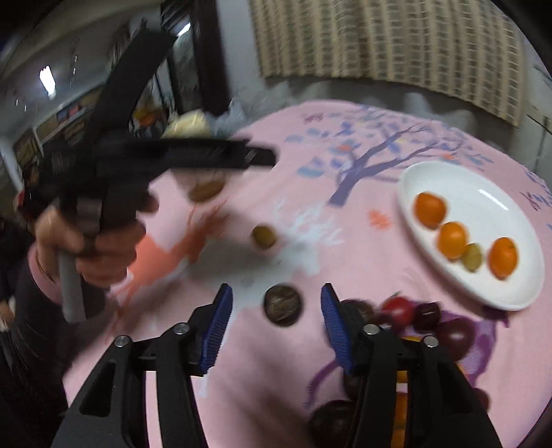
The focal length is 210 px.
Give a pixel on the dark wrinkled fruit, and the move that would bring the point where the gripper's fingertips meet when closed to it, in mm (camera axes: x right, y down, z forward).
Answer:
[283,304], offset (3, 20, 35)

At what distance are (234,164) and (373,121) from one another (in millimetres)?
497

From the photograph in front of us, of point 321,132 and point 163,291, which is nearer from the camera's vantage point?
point 163,291

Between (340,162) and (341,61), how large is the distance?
2.429ft

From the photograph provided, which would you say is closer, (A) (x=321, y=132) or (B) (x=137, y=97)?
(B) (x=137, y=97)

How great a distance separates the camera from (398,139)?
14.72 inches

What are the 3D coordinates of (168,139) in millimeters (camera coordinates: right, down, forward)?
(-56, -49, 90)

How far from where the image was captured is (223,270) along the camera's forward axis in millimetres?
215

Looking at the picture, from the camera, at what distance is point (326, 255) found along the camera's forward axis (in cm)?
21.1

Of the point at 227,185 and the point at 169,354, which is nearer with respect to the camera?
the point at 169,354

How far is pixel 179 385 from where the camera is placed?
0.153 feet

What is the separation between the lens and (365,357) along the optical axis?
0.07 metres

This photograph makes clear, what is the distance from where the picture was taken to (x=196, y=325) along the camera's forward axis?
3.14 inches

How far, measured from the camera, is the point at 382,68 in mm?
595

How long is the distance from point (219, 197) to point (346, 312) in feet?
0.87

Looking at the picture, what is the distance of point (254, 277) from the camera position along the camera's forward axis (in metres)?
0.21

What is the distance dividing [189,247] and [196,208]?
0.267 feet

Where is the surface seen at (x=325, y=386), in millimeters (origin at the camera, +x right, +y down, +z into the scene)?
(36, 114, 127)
